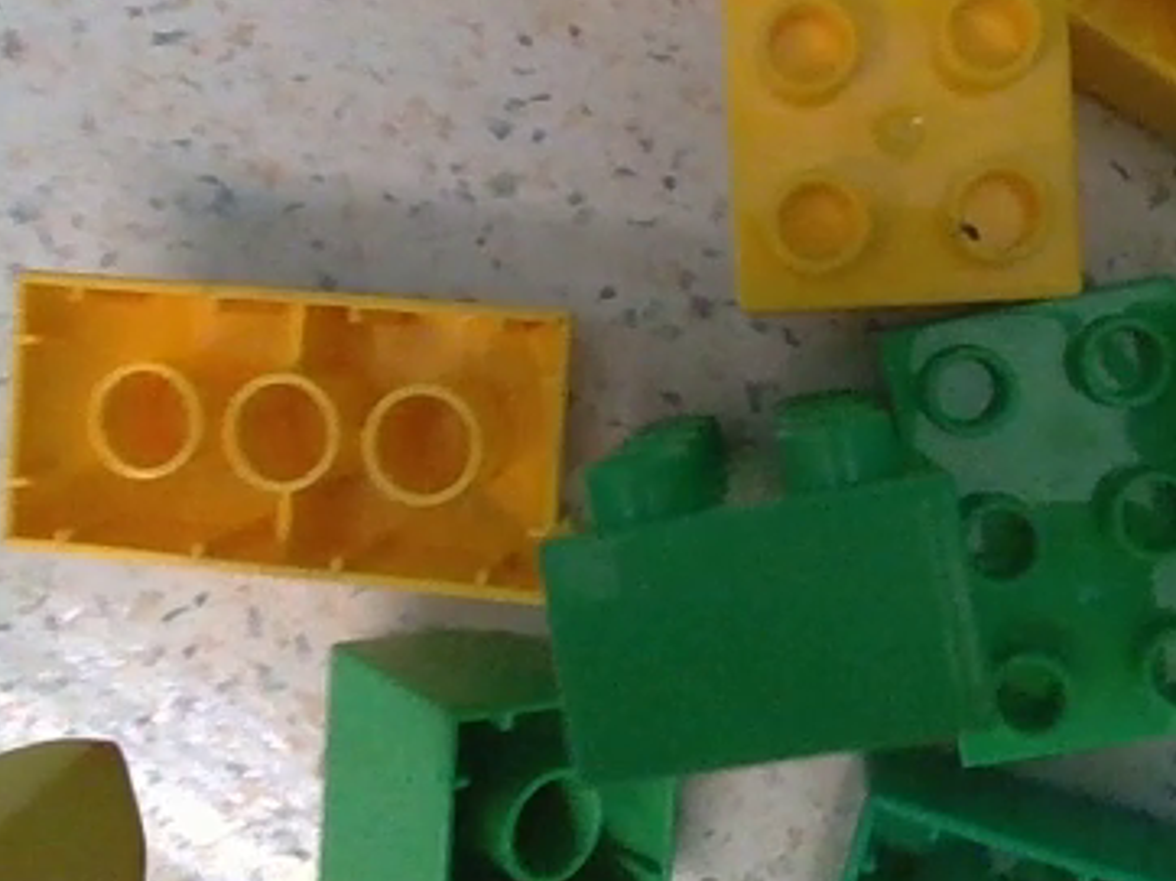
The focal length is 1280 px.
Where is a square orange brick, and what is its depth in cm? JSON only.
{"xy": [904, 131], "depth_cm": 11.5}
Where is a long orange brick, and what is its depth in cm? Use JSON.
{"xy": [287, 433], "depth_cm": 14.6}
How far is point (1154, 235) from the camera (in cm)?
15.2
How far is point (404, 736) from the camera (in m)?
0.135
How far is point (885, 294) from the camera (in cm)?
11.7
